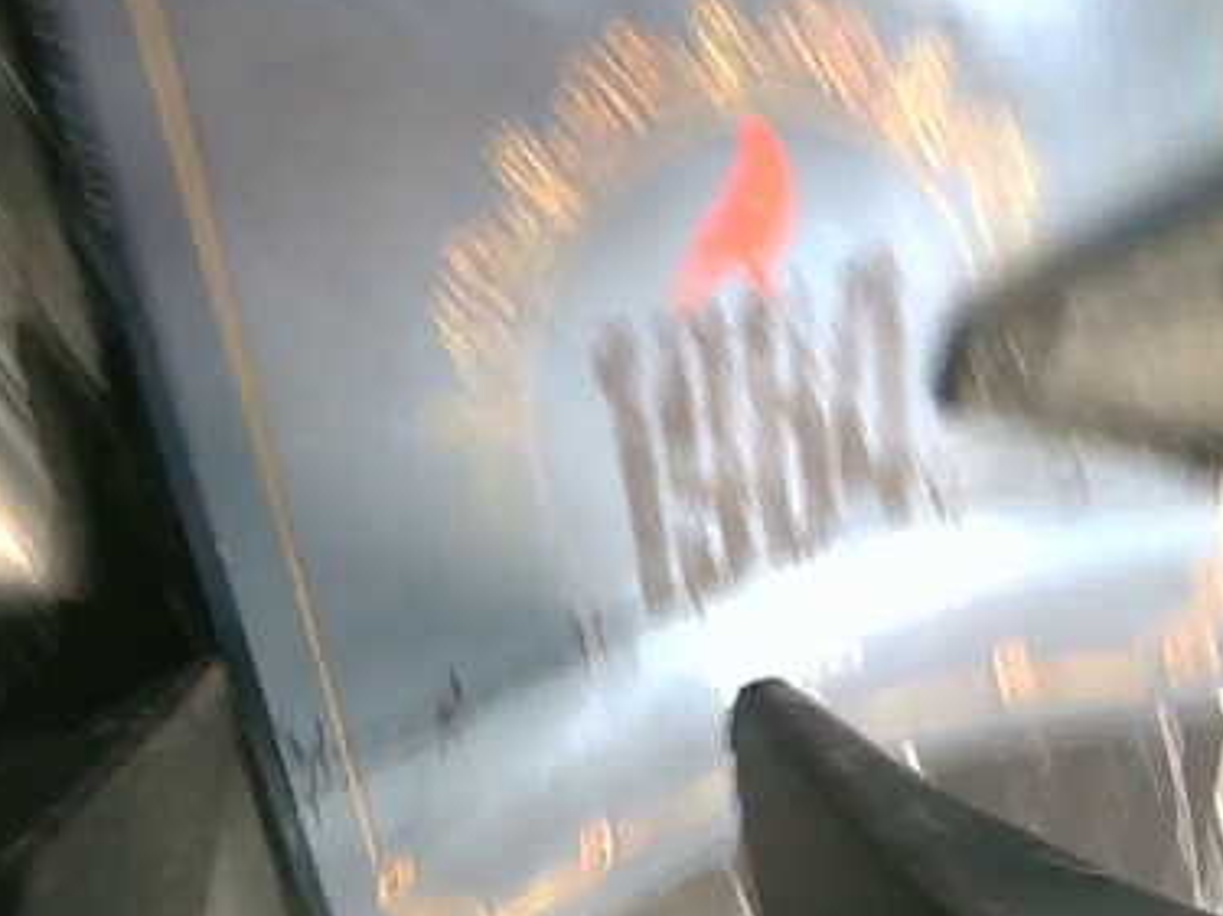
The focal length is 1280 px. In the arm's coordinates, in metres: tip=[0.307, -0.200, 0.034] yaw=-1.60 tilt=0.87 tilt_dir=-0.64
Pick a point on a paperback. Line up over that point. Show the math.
Paperback: at (556, 125)
Spot straight below the gripper: (467, 697)
Error right in the picture ≈ 0.007 m
Error up in the picture ≈ 0.065 m
Picture right, in the arm's axes = (cos(yaw), sin(yaw)) = (cos(-1.60), sin(-1.60)) = (-0.029, -1.000)
Picture up, in the arm's axes = (-sin(yaw), cos(yaw)) = (1.000, -0.029)
Move = error right * picture right + error up * picture up = 0.007 * (-0.029, -1.000) + 0.065 * (1.000, -0.029) = (0.065, -0.009) m
Target = tip + move = (0.307, -0.200) + (0.065, -0.009) = (0.372, -0.209) m
Distance to move = sqrt(0.065^2 + (-0.009)^2) = 0.066 m
Lined up before the move (within 0.02 m)? 0.066 >= 0.02, so no
